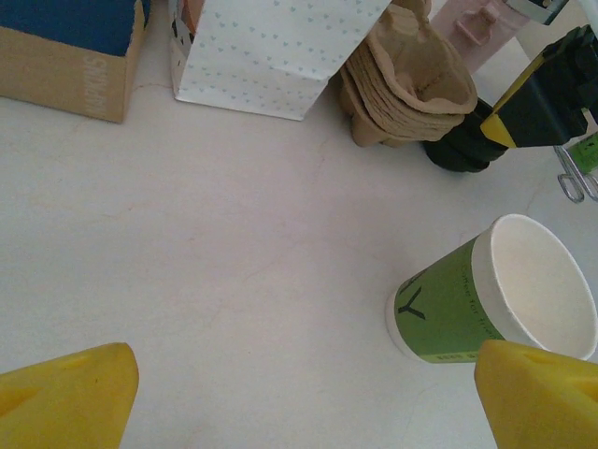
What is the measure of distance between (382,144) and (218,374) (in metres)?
0.27

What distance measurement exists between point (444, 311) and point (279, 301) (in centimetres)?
10.6

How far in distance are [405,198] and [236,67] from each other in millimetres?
194

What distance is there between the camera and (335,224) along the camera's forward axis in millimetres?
303

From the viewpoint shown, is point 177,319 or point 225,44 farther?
point 225,44

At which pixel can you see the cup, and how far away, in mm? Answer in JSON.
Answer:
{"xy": [457, 304], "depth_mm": 214}

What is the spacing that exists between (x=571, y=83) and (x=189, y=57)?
27.4 cm

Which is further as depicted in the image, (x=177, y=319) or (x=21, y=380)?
(x=177, y=319)

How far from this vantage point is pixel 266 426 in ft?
0.70

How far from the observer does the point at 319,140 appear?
33.7cm

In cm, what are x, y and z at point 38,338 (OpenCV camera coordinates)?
(-13.2, 5.8, 18.5)

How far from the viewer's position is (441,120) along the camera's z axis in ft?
1.01

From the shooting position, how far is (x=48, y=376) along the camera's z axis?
0.07 m

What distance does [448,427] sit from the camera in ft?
0.88

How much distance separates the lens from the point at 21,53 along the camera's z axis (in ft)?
0.65

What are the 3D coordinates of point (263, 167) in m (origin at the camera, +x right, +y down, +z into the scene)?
(-0.029, -0.045, 0.296)

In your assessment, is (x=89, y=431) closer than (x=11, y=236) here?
Yes

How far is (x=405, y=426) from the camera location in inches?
9.95
